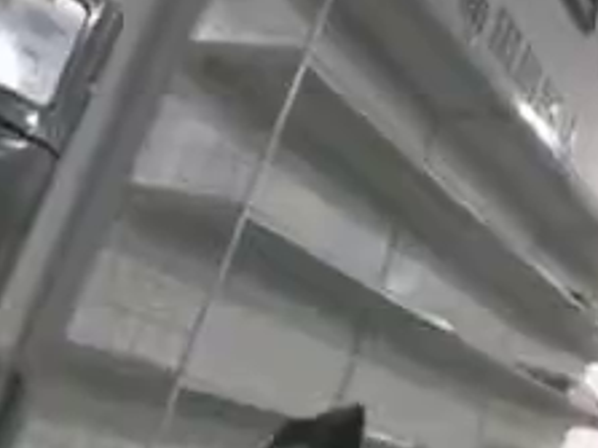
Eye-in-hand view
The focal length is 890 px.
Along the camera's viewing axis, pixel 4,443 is 189.2 cm out.
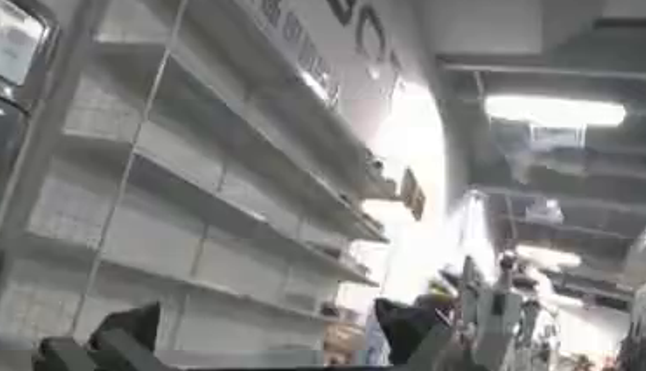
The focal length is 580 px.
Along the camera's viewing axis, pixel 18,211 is 173.5 cm out.
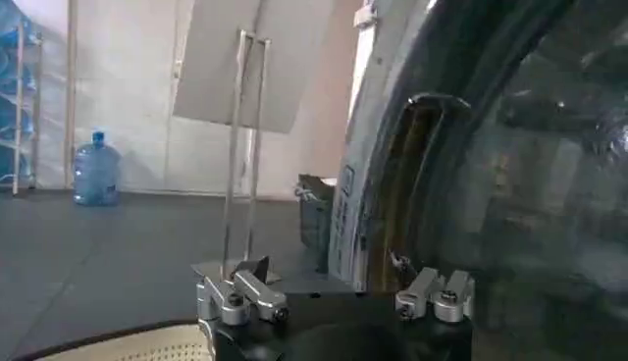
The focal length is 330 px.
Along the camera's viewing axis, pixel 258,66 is 155.7 cm out.
